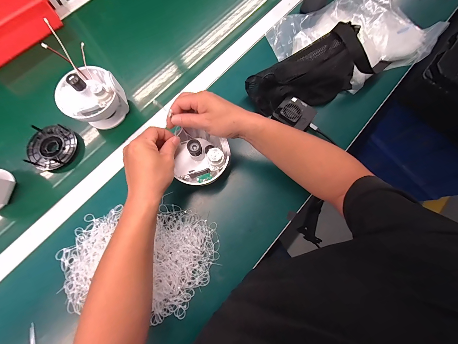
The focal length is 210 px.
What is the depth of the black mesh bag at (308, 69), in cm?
46.1
